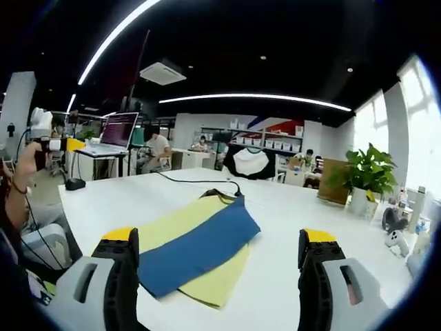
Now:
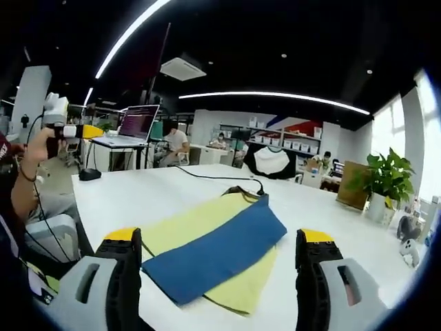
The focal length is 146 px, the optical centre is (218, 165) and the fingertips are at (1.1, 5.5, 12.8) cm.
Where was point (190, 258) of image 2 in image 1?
[167, 257]
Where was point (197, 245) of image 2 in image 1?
[174, 245]
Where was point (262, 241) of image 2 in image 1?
[235, 239]
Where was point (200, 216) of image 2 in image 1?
[177, 218]
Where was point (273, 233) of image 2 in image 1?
[246, 232]
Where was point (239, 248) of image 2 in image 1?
[212, 247]
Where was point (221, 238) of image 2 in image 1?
[196, 238]
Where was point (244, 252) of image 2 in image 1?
[217, 250]
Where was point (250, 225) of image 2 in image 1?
[225, 225]
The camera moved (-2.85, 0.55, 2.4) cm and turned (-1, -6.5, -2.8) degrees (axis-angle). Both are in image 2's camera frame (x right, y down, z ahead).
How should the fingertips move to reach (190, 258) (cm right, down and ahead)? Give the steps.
In image 1: (167, 257)
Lens distortion: too large to triangulate
Estimated depth ≈ 19.2 cm
Right of the camera ≈ -4.5 cm
Down from the camera ≈ 14.6 cm
From the fingertips = (right, down, depth) - fingertips = (-4.5, 14.6, 19.2) - (1.1, 5.5, 12.8) = (-5.6, 9.1, 6.4) cm
Would closing now pinch that exact spot? no
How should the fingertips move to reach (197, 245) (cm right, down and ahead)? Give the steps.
In image 1: (174, 245)
Lens distortion: too large to triangulate
Estimated depth ≈ 22.6 cm
Right of the camera ≈ -3.8 cm
Down from the camera ≈ 14.2 cm
From the fingertips = (right, down, depth) - fingertips = (-3.8, 14.2, 22.6) - (1.1, 5.5, 12.8) = (-4.9, 8.7, 9.8) cm
Would closing now pinch that exact spot? no
